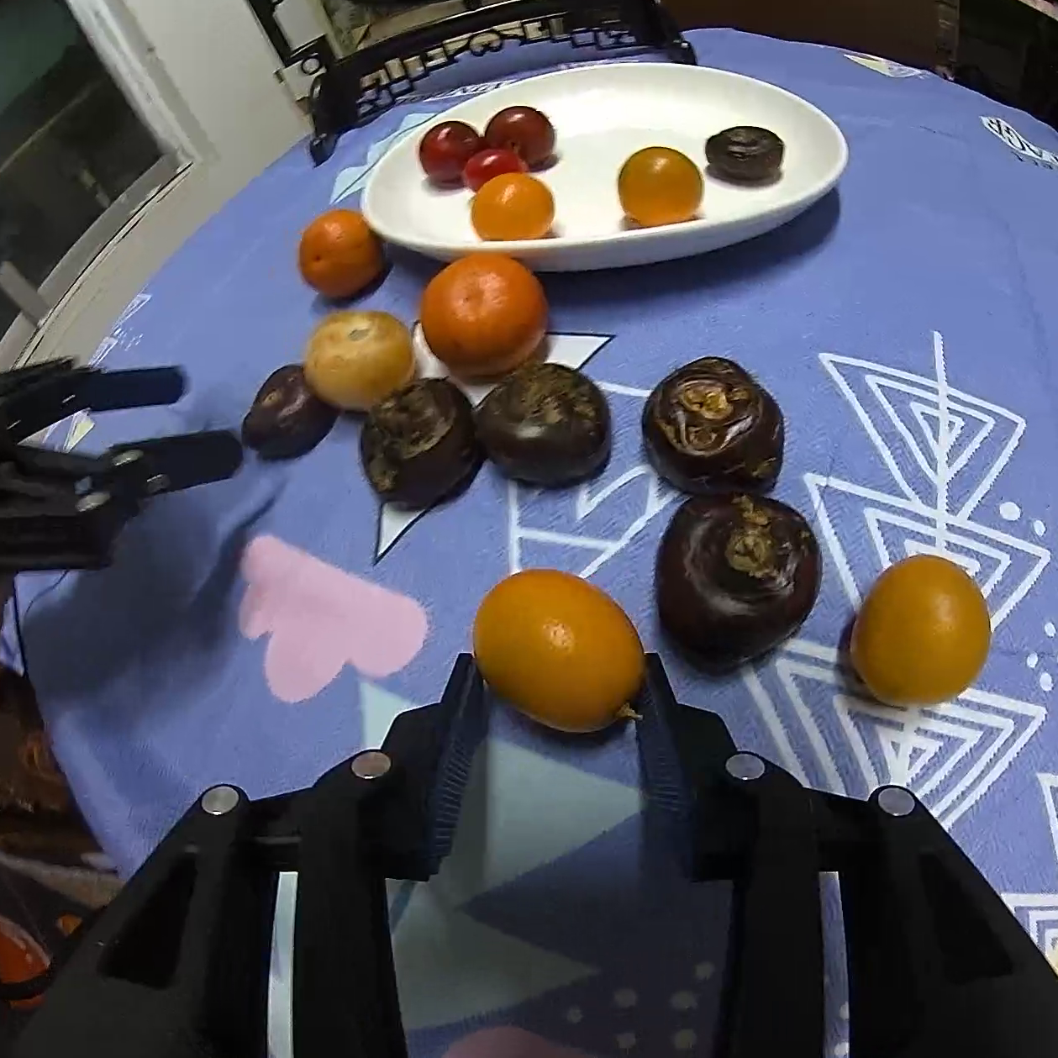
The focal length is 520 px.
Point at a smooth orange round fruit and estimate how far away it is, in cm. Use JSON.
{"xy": [559, 650], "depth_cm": 10.1}
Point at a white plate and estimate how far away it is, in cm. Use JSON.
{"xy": [606, 111], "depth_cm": 26.1}
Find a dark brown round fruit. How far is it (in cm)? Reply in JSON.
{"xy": [736, 562], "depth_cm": 11.8}
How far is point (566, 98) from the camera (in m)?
0.26
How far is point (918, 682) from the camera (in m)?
0.09
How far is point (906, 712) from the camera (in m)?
0.11
